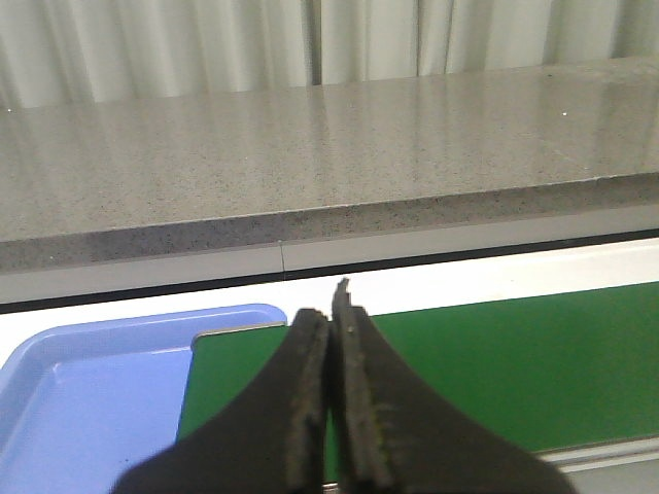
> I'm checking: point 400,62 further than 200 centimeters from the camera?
No
